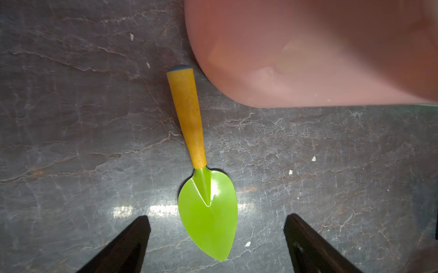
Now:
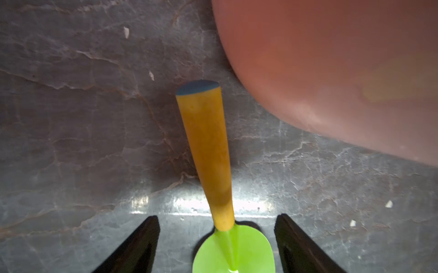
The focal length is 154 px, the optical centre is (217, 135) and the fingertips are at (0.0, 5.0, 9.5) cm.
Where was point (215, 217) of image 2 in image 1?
[192, 158]
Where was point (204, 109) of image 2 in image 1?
[184, 79]
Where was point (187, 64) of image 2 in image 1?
[172, 59]
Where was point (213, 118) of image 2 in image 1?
[189, 85]
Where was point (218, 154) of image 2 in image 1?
[193, 109]
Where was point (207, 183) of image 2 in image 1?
[186, 130]
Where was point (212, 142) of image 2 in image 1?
[189, 100]
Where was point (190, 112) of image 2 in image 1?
[175, 81]
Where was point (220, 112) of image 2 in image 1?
[193, 83]
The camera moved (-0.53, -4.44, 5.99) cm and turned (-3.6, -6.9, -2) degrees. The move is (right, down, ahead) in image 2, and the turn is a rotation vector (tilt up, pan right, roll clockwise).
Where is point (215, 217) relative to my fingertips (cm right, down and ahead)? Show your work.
Match in image 1: (192, 158)
Lens distortion: small
With the camera's turn undone = (192, 158) rotated by (3.6, 6.9, 2) degrees = (210, 147)
Shift in y = 147 - 217 = -70 px
Pixels from centre = 147 - 135 = 12 px
Depth = (focal length × move down - pixels from centre × move ahead) / shift = (154 × (-4.44) - 12 × 5.99) / (-70) = (-683.76 - 71.88) / (-70) = -755.64 / (-70) = 10.8 cm
Right of the camera ≈ -0.1 cm
Down from the camera ≈ 5.4 cm
Offset = (right, down, depth) - fingertips = (-0.1, 5.4, 10.8) - (0.0, 5.0, 9.5) = (-0.1, 0.4, 1.3) cm
Would closing now pinch that exact spot? maybe
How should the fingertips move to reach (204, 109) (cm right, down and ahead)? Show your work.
Match in image 1: (184, 79)
Lens distortion: small, but non-square pixels can throw off triangulation
Depth by eye ≈ 7.9 cm
Right of the camera = (x - centre x) × depth / focal length = (204 - 217) × 7.9 / 154 = -0.7 cm
Down from the camera = (y - centre y) × depth / focal length = (109 - 135) × 7.9 / 154 = -1.3 cm
Offset = (right, down, depth) - fingertips = (-0.7, -1.3, 7.9) - (0.0, 5.0, 9.5) = (-0.7, -6.3, -1.6) cm
Would closing now pinch that exact spot? no
